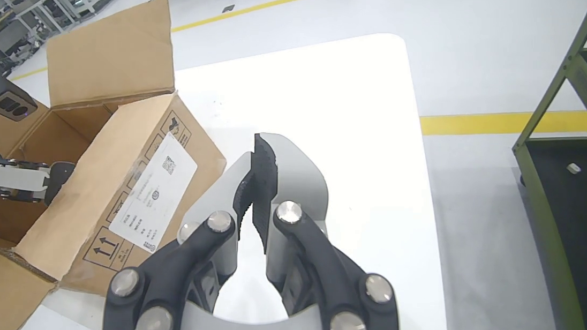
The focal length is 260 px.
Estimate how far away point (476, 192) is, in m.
0.808
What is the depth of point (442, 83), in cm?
111.8
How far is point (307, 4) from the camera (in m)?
1.993
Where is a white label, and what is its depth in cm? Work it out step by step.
Position in the image: (142, 221)
Edges: (130, 241), (182, 147)
Span in pixels = sqrt((182 - 130)^2 + (241 - 147)^2) = 107 px
True span: about 12.7 cm
Depth = focal length * true span / span in pixels = 260 * 12.7 / 107 = 30.9 cm
